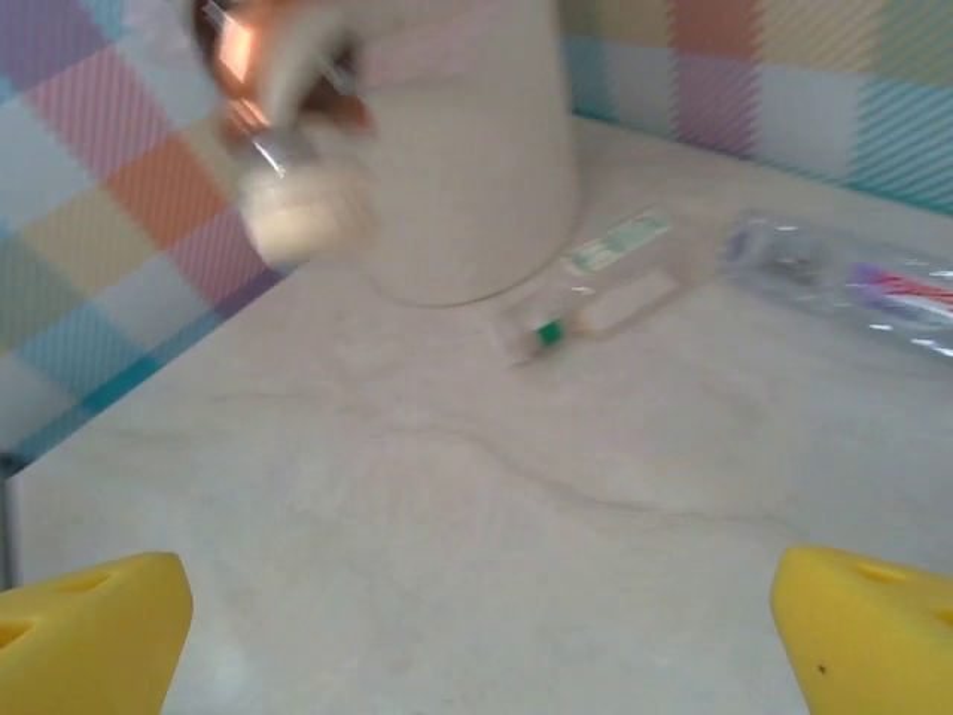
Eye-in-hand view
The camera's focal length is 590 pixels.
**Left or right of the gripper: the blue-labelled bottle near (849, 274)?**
right

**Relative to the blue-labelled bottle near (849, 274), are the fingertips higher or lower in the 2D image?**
lower

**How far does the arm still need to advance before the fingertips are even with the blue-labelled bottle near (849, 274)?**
26.9 centimeters

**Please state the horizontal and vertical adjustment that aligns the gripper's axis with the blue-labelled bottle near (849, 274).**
22.6 centimeters to the right, 3.6 centimeters down

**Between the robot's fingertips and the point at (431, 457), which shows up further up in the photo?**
the point at (431, 457)

